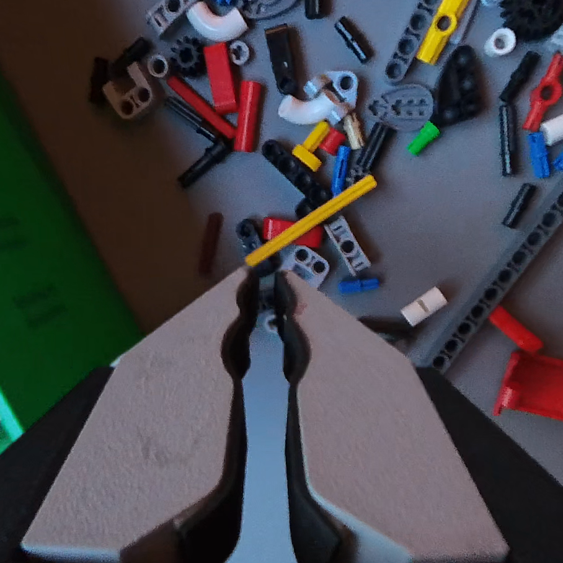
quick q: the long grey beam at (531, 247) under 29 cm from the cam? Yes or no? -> yes
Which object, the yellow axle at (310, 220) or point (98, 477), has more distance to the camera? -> yellow axle at (310, 220)
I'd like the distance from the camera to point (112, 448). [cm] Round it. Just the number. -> 8
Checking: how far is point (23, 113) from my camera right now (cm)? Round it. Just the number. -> 20
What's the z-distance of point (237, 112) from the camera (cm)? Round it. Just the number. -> 19
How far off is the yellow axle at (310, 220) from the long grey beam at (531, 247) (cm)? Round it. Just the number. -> 8
